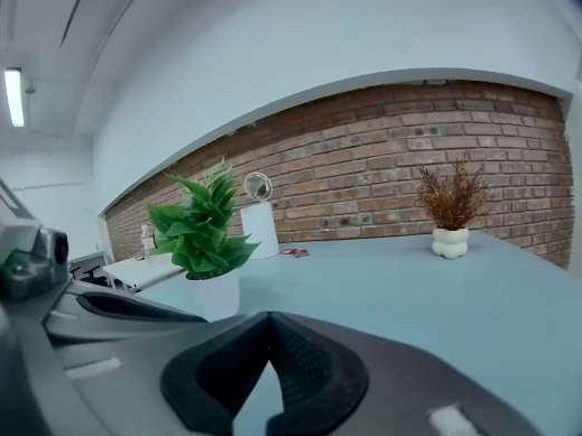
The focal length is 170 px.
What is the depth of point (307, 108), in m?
0.684
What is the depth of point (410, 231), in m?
0.592
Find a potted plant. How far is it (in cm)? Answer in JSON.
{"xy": [192, 229], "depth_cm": 24.5}
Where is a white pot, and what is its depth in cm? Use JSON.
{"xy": [216, 297], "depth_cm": 28.0}
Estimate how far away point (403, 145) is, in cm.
54.6
